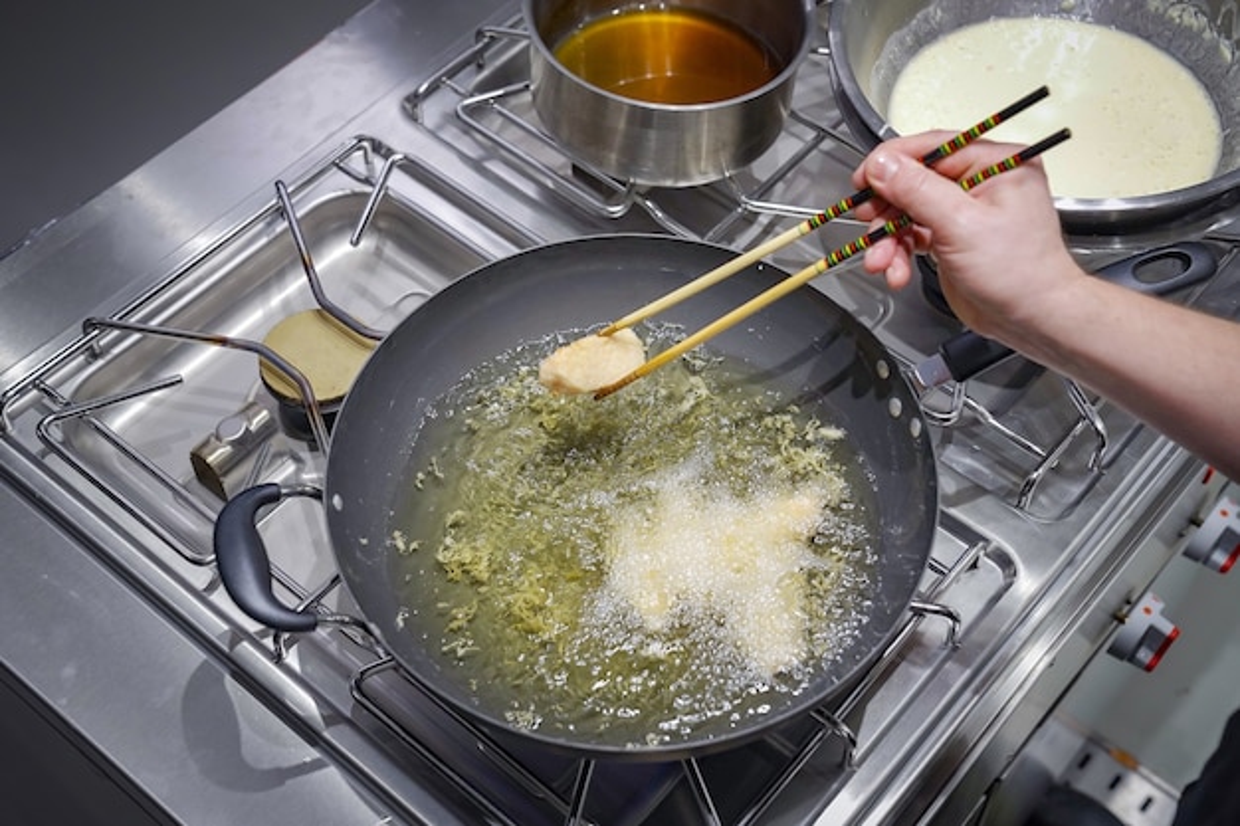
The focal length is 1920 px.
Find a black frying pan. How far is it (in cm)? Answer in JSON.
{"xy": [585, 302], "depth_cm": 108.1}
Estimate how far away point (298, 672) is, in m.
0.992
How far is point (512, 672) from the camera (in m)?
0.952
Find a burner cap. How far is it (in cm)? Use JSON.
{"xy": [315, 355], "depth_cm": 108.4}
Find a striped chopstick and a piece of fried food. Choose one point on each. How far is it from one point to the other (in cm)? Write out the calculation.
Striped chopstick: pixel (825, 264), depth: about 98.7 cm
Piece of fried food: pixel (593, 363), depth: about 101.5 cm
Gap across the image: about 13.0 cm
Depth gap = 101.5 - 98.7 = 2.8 cm
Straight-line distance = sqrt(gap across the image^2 + depth gap^2) = sqrt(13.0^2 + 2.8^2) = 13.3 cm
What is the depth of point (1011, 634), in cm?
101.4
